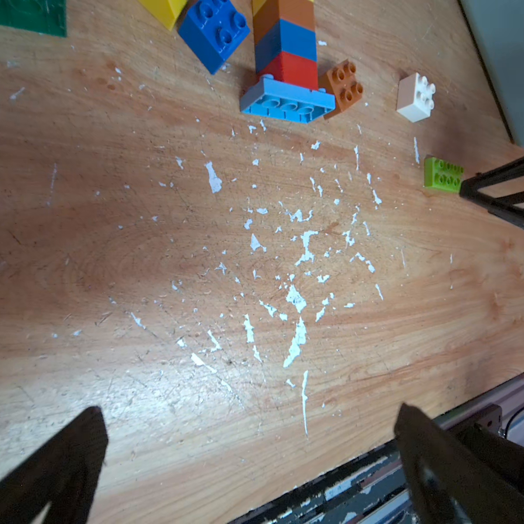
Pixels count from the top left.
(1) Is the target, the orange brick at (338,81), left or right of where the fingers are?
Solution: right
(2) find the forward offset of the orange brick at (338,81) from the fingertips along the tool axis
Solution: 20.4 cm
(3) Which vertical adjustment, up or down in the camera picture, aims the jaws straight at the orange brick at (338,81)?
Solution: up
